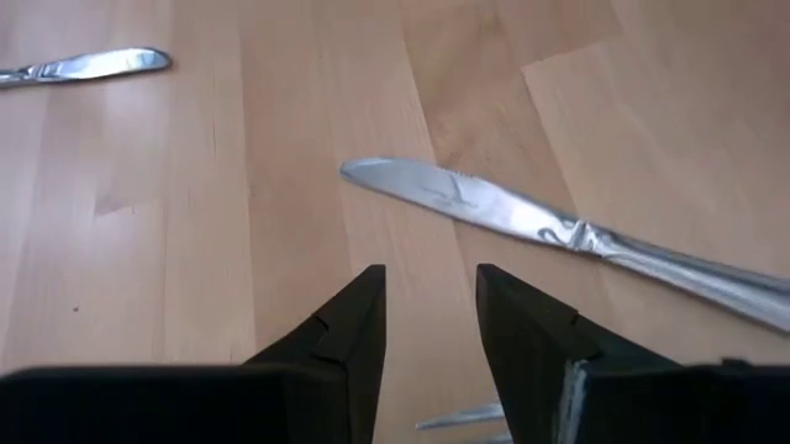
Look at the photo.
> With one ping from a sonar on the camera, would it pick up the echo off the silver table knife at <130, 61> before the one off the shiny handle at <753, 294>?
No
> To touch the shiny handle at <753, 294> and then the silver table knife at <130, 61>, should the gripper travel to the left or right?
Left
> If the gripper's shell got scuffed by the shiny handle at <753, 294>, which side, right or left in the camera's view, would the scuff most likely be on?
Right
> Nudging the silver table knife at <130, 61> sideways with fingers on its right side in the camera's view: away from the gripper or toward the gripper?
Away from the gripper
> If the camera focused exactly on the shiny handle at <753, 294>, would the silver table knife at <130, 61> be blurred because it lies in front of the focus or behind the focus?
Behind the focus
